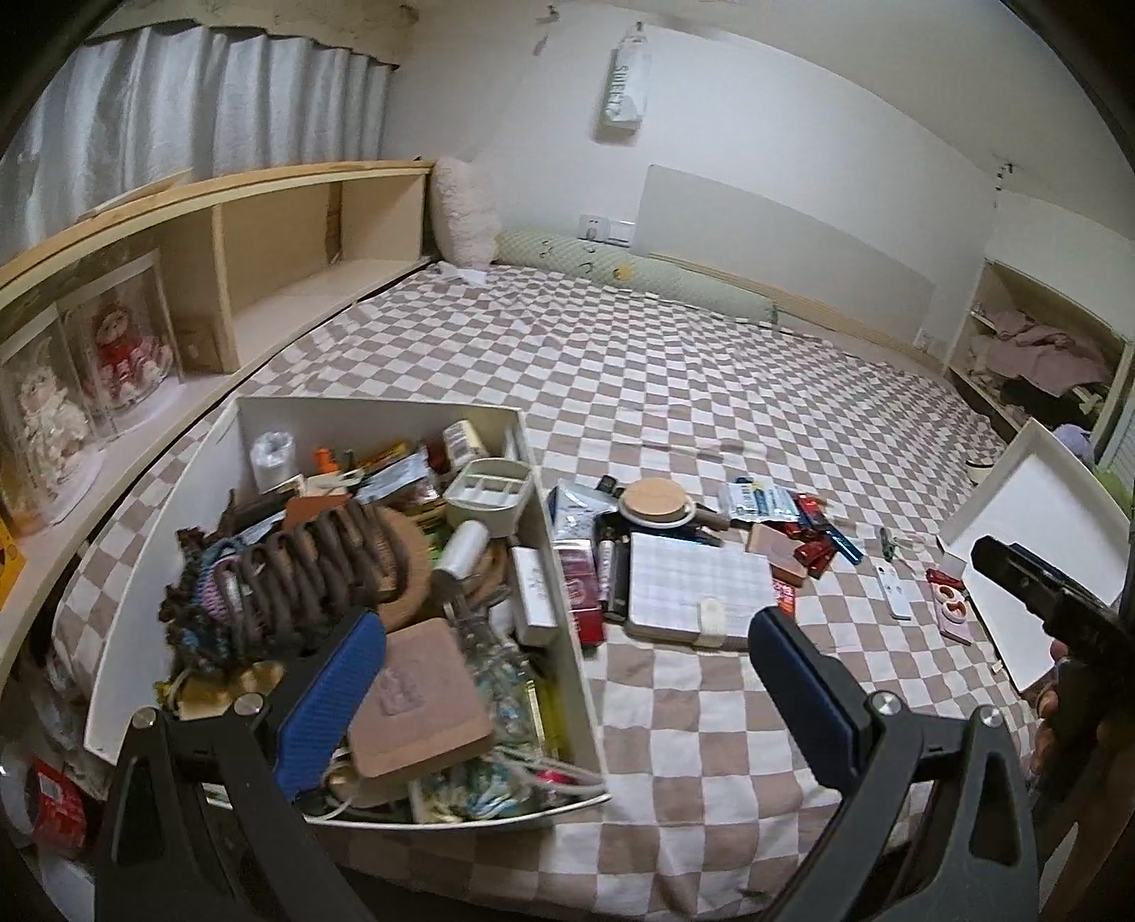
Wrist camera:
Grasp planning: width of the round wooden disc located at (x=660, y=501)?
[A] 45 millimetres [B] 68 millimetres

B

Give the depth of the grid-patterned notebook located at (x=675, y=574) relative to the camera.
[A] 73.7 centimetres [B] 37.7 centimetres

B

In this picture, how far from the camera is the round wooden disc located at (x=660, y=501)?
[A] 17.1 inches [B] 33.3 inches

A

